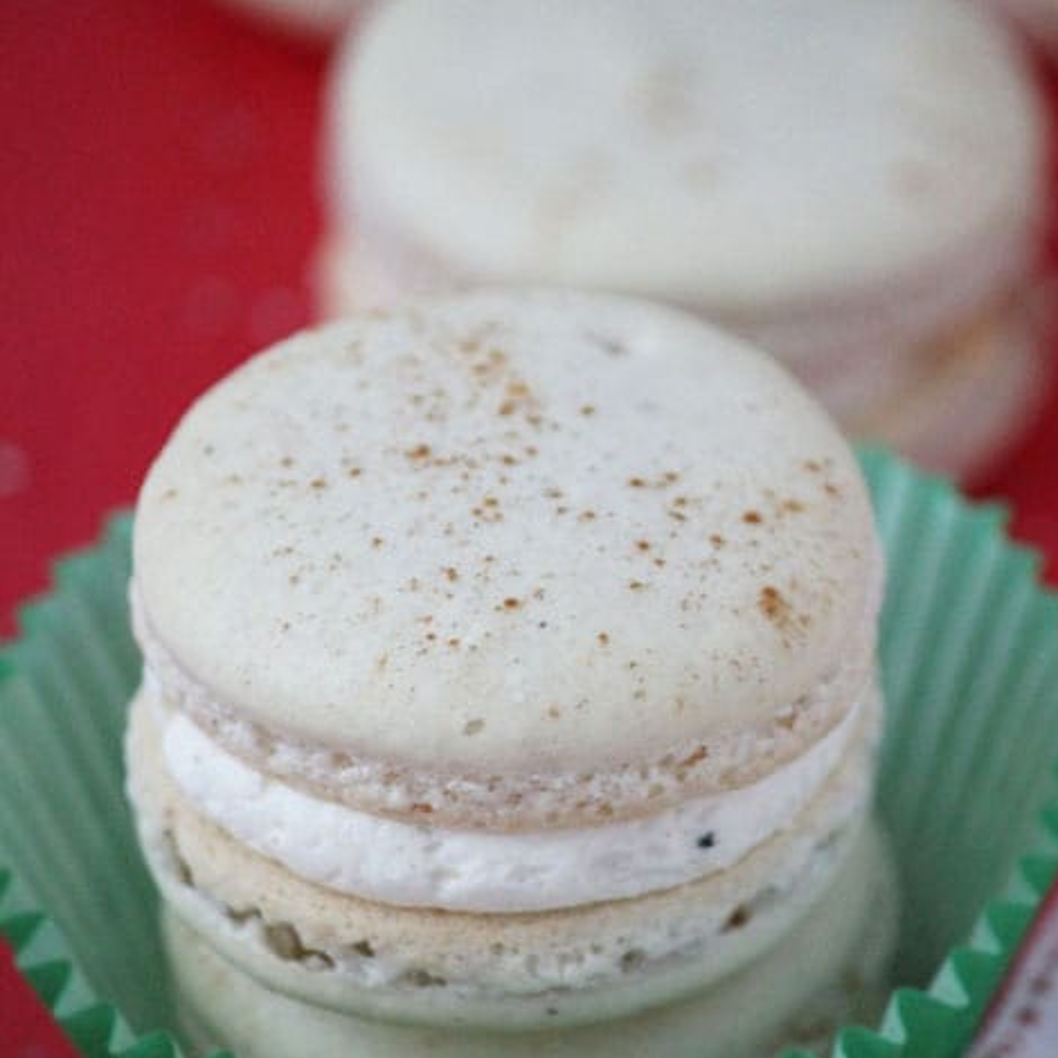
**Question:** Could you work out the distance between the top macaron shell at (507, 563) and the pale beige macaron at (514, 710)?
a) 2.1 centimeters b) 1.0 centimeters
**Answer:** b)

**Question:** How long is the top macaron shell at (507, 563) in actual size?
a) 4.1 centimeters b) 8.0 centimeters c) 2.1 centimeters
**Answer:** a)

